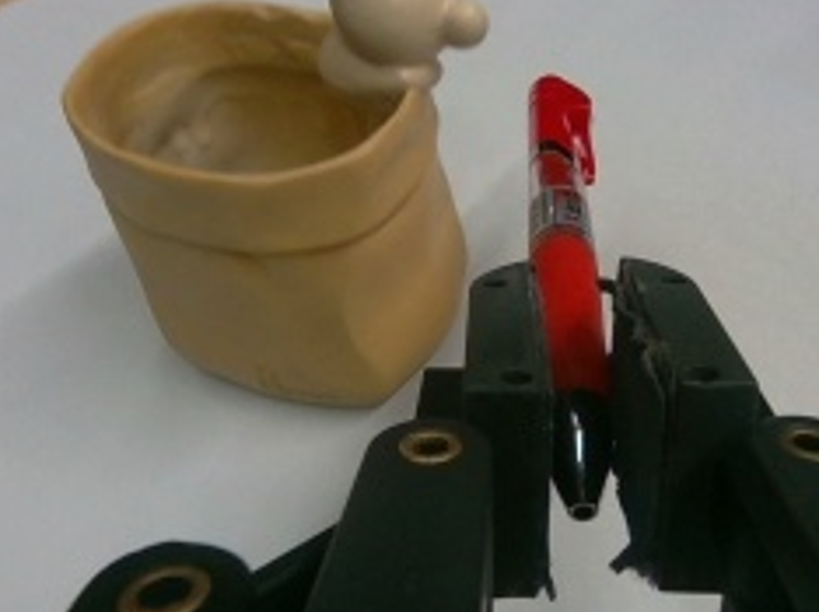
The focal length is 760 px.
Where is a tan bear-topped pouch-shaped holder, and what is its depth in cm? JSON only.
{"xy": [320, 326], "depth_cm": 17.2}
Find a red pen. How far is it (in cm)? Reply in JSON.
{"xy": [561, 162], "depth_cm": 15.5}
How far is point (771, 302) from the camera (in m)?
0.232
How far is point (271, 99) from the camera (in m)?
0.206
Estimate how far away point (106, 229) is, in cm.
24.1
